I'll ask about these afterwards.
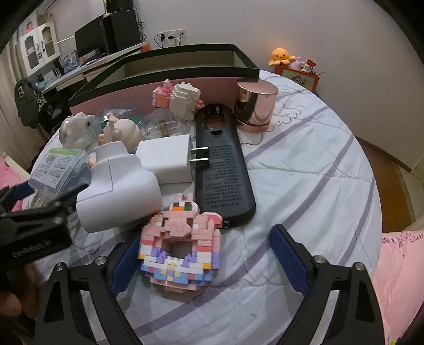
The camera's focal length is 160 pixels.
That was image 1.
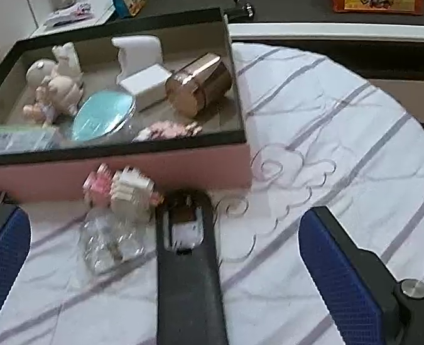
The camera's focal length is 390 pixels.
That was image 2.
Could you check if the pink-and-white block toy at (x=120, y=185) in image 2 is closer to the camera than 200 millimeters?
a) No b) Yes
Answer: a
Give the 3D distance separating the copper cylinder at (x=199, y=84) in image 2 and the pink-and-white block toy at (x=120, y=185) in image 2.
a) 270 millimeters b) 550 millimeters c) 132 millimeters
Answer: c
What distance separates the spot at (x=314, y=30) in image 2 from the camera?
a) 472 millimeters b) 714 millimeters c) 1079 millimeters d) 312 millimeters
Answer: c
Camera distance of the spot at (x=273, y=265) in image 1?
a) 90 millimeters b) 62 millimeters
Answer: a
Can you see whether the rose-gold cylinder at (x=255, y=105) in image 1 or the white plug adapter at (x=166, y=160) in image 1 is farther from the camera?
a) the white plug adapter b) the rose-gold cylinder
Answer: b
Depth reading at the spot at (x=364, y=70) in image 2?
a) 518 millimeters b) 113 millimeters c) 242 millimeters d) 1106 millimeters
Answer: d
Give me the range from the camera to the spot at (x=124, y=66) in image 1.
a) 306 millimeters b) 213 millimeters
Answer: a
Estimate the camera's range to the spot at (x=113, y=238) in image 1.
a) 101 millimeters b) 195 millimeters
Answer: a
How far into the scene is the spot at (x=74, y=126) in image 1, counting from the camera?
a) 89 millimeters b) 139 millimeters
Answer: b
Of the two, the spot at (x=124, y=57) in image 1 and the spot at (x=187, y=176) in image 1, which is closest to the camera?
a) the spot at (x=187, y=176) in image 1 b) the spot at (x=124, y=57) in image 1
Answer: a
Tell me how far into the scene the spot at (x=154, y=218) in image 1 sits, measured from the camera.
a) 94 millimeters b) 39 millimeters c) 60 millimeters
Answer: a
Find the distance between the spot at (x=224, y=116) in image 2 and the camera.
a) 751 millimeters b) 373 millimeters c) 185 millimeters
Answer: b
